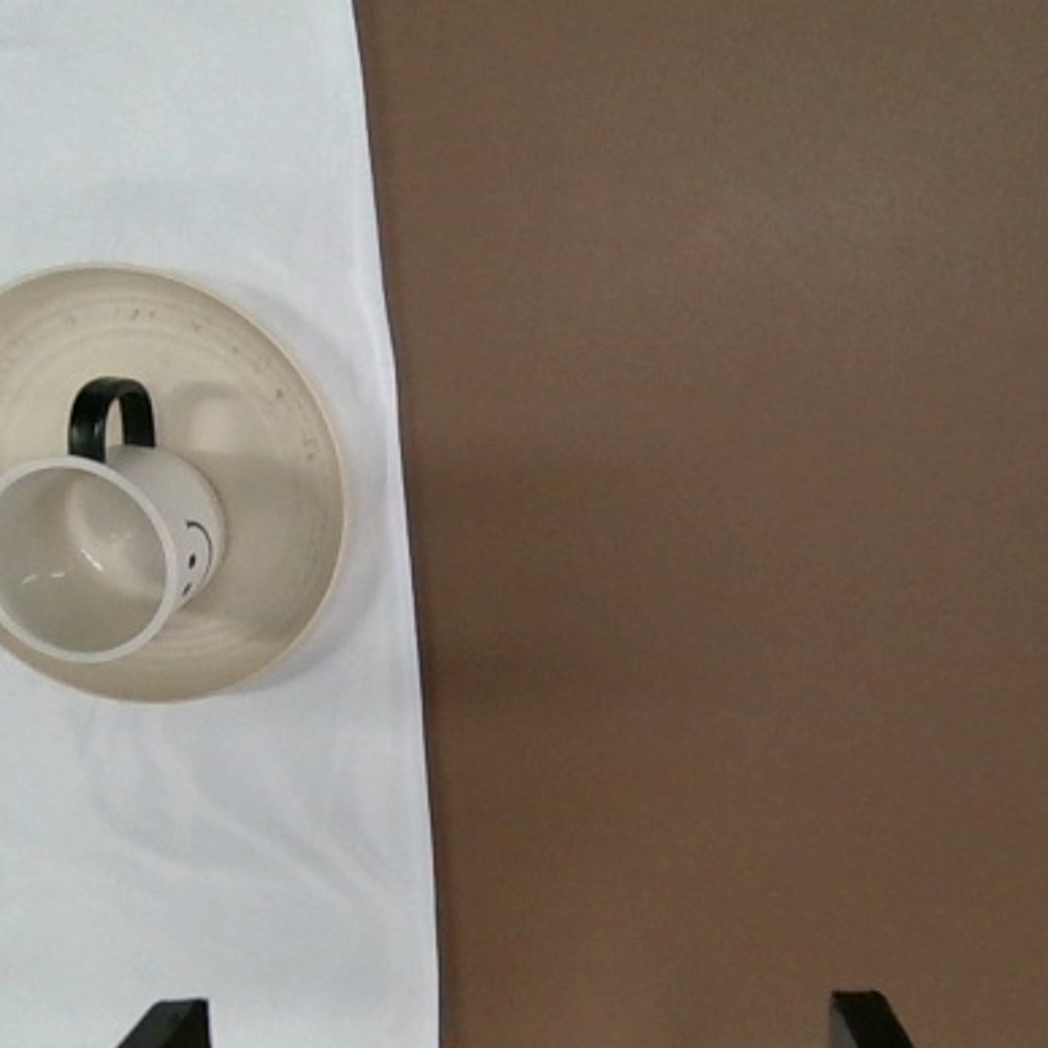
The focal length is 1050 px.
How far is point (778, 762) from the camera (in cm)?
60.0
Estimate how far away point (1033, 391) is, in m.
0.540
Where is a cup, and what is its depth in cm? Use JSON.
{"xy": [93, 540], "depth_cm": 55.8}
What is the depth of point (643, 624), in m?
0.578
